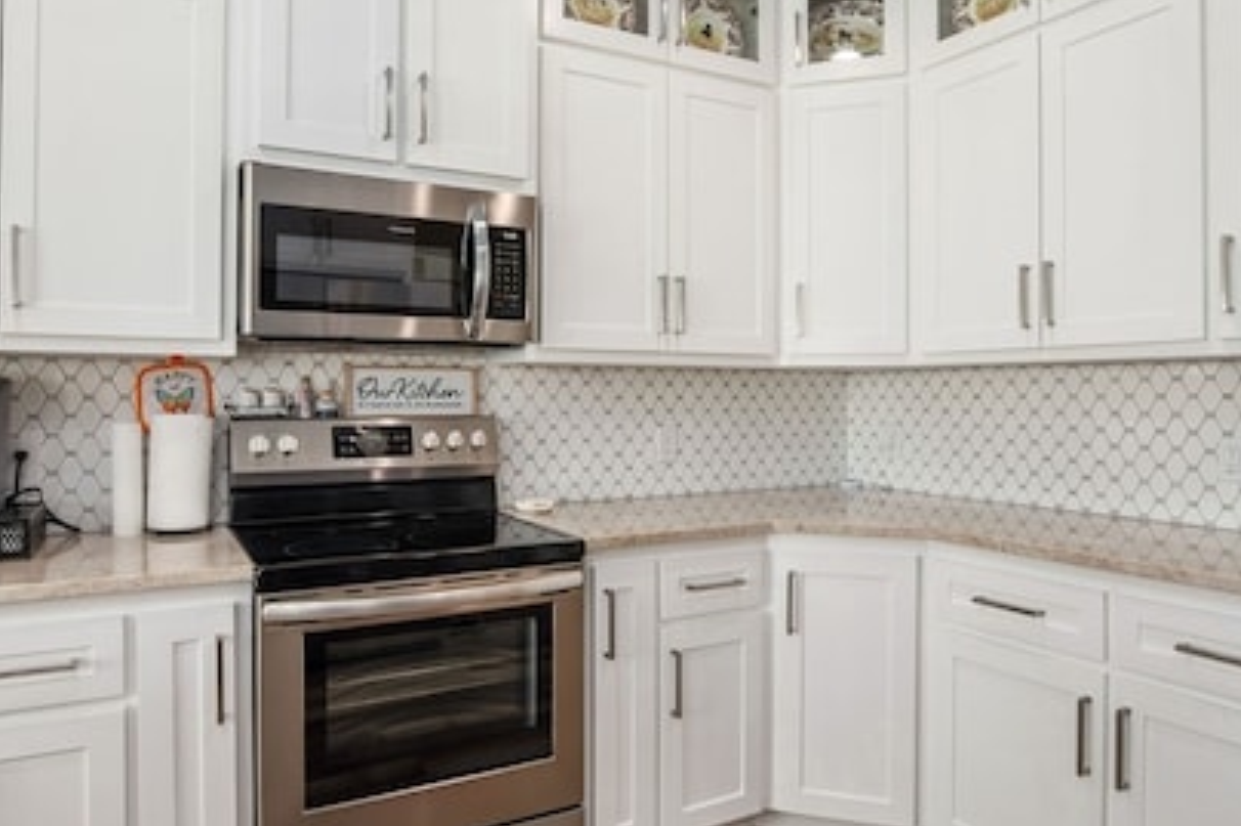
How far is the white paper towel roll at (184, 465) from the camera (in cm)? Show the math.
Edges: (180, 412), (180, 534)
Physical size ≈ 30.0 cm
Size in pixels = 534 - 412 = 122 px
Focal length ≈ 890 px
Distance = focal length × physical size / size in pixels = 890 × 30.0 / 122 = 218.9 cm
